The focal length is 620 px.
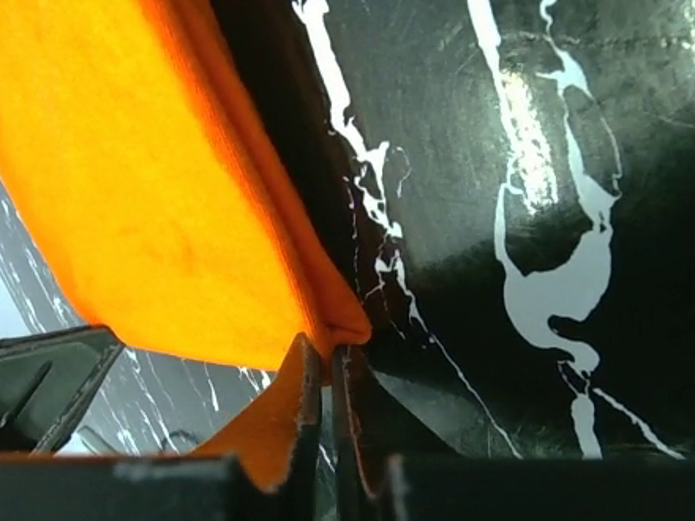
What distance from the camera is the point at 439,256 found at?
0.112 m

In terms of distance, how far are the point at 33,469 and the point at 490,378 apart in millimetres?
93

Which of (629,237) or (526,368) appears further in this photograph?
(526,368)

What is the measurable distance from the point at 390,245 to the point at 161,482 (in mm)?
91

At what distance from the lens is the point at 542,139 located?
0.086 metres

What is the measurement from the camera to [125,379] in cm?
37.4

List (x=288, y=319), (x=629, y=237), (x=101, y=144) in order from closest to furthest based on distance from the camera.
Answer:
1. (x=629, y=237)
2. (x=288, y=319)
3. (x=101, y=144)

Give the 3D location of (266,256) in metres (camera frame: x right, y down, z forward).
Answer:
(-0.018, -0.001, 0.138)

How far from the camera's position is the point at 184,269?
184 mm

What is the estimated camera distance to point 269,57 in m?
0.125

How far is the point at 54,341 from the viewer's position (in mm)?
294

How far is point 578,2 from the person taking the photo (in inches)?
2.91

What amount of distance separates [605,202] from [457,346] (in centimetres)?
4.6

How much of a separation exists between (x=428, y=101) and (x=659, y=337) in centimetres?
4.8

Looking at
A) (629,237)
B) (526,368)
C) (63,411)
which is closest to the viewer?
(629,237)

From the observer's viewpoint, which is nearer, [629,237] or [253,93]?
[629,237]

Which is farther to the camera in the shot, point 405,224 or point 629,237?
point 405,224

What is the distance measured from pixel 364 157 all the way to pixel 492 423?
0.188 feet

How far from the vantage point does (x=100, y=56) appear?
15.1cm

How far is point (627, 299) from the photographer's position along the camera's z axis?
86 millimetres

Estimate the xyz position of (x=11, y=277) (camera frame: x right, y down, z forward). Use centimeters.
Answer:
(-31.2, 1.5, 56.4)

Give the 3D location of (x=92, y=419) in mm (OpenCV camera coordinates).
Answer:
(-235, 146, 560)
